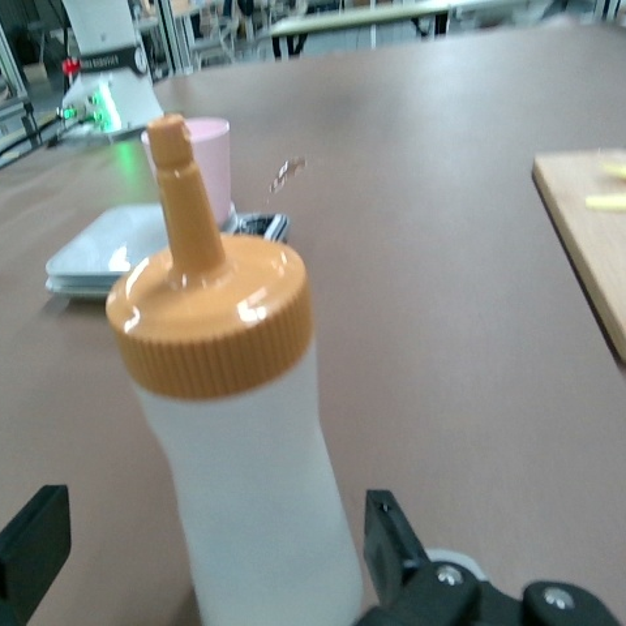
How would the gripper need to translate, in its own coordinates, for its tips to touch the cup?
The cup is 2.8 centimetres left, 16.6 centimetres up and 26.2 centimetres forward.
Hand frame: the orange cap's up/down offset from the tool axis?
Shift 6.6 centimetres up to line up.
